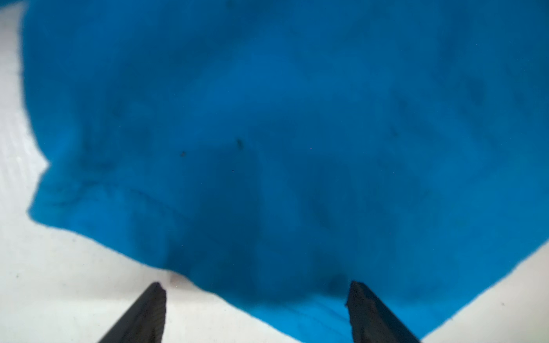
- How far is the surface at (322, 175) away from the surface at (544, 270) in mm? Answer in JSON.
- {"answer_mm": 108}
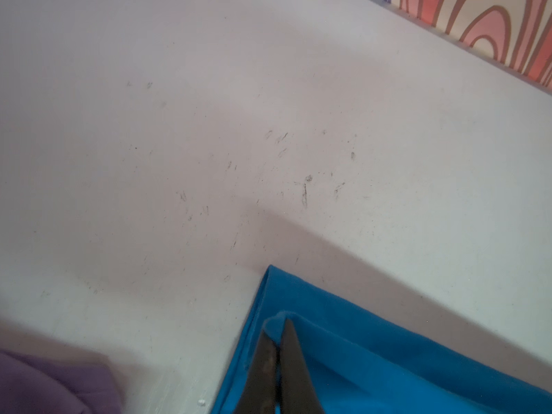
- How far is the surface at (268, 312) away from the surface at (539, 141) in mm? Answer in JSON.
- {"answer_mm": 306}
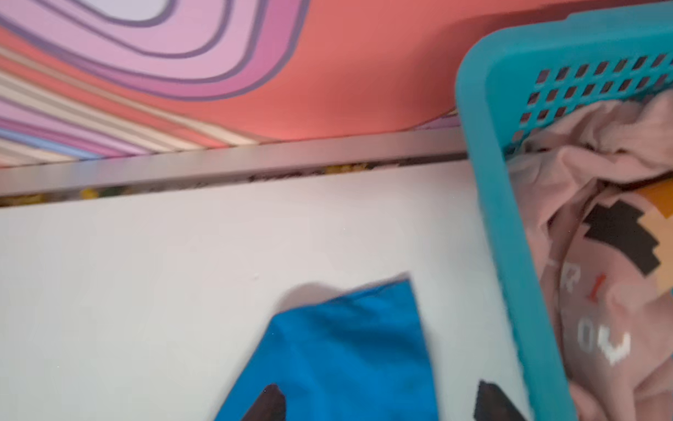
- How far is the surface at (495, 65) away from the surface at (305, 240) in mm? Answer in JSON.
- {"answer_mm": 154}
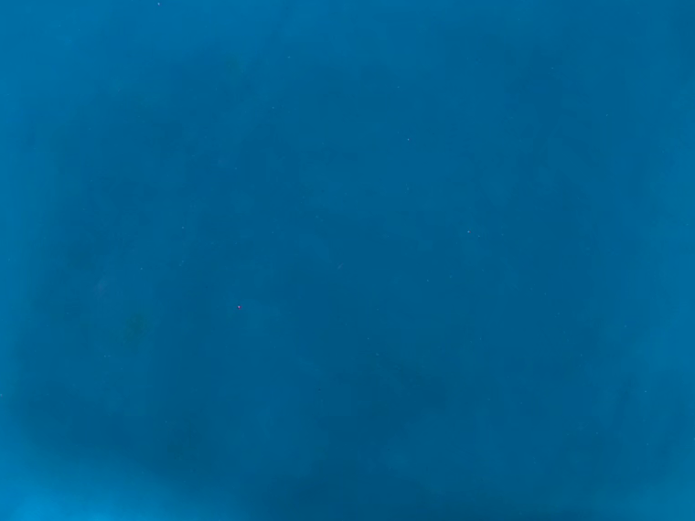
- How far is the surface at (414, 420) away from the surface at (657, 233) in mm? Answer in JSON.
- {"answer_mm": 41}
